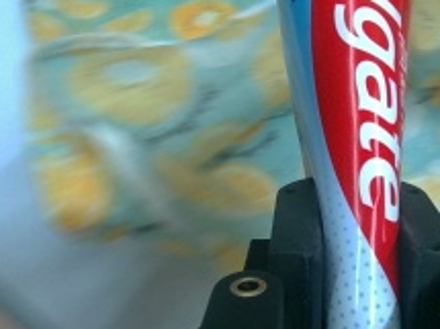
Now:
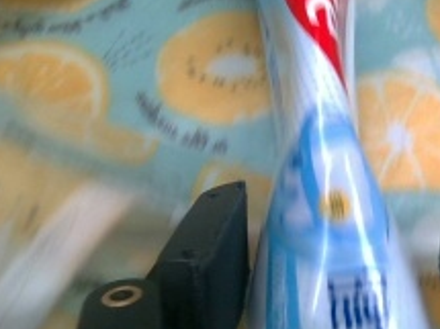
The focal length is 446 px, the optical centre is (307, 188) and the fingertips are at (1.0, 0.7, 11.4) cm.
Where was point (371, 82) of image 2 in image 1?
[417, 181]
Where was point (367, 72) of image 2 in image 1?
[413, 175]
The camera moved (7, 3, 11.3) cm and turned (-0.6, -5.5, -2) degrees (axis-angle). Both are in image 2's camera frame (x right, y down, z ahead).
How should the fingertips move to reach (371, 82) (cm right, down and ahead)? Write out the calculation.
In image 1: (417, 181)
Lens distortion: small
Corrected for the turn = (417, 181) rotated by (0.6, 5.5, 2) degrees = (464, 181)
Disparity in y = 181 - 82 = 99 px
Pixels from centre = 181 - 188 = -7 px
Depth = (focal length × move down - pixels from centre × move ahead) / disparity = (446 × 3 - (-7) × 11.3) / 99 = (1338 - (-79.1)) / 99 = 1417.1 / 99 = 14.3 cm
Right of the camera = (x - centre x) × depth / focal length = (371 - 307) × 14.3 / 446 = 2.1 cm
Down from the camera = (y - centre y) × depth / focal length = (82 - 188) × 14.3 / 446 = -3.4 cm
Offset = (right, down, depth) - fingertips = (2.1, -3.4, 14.3) - (1.0, 0.7, 11.4) = (1.1, -4.1, 2.9) cm
Is that point where the fingertips would close? no
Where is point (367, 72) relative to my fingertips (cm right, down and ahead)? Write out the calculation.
In image 1: (413, 175)
Lens distortion: small
Corrected for the turn = (413, 175) rotated by (0.6, 5.5, 2) degrees = (460, 174)
Disparity in y = 174 - 72 = 102 px
Pixels from centre = 174 - 188 = -14 px
Depth = (focal length × move down - pixels from centre × move ahead) / disparity = (446 × 3 - (-14) × 11.3) / 102 = (1338 - (-158.2)) / 102 = 1496.2 / 102 = 14.7 cm
Right of the camera = (x - centre x) × depth / focal length = (367 - 307) × 14.7 / 446 = 2.0 cm
Down from the camera = (y - centre y) × depth / focal length = (72 - 188) × 14.7 / 446 = -3.8 cm
Offset = (right, down, depth) - fingertips = (2.0, -3.8, 14.7) - (1.0, 0.7, 11.4) = (1.0, -4.5, 3.3) cm
Is that point where the fingertips would close? no
